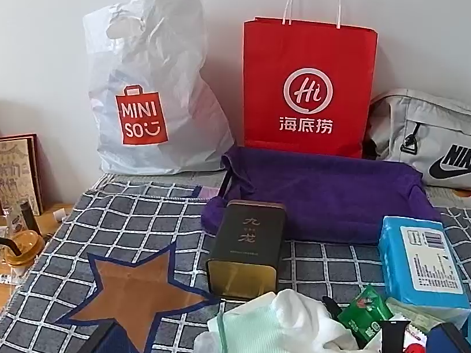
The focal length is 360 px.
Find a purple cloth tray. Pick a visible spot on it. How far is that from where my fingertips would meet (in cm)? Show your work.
Where the fingertips would meet: pixel (277, 317), depth ~ 13.1 cm
Purple cloth tray: pixel (325, 192), depth ~ 60.3 cm
Forward = object depth - fingertip depth = 60.3 - 13.1 = 47.2 cm
Right of the fingertips ~ 8.0 cm
Down from the fingertips ~ -8.9 cm
Total distance = sqrt(forward**2 + right**2 + down**2) = sqrt(47.2**2 + 8.0**2 + (-8.9)**2) = 48.7 cm
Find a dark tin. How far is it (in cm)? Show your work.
Location: (247, 247)
Edge pixels: (211, 246), (279, 255)
Apparent size = sqrt((279 - 211)**2 + (255 - 246)**2) = 69 px
True size ~ 7.7 cm
Depth = focal length * true size / apparent size = 360 * 7.7 / 69 = 40.2 cm
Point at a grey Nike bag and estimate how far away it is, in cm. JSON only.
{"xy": [451, 141], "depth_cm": 61.0}
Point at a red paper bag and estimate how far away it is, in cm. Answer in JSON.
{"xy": [307, 88], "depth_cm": 58.1}
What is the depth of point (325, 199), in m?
0.585
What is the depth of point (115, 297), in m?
0.392
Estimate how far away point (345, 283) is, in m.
0.446
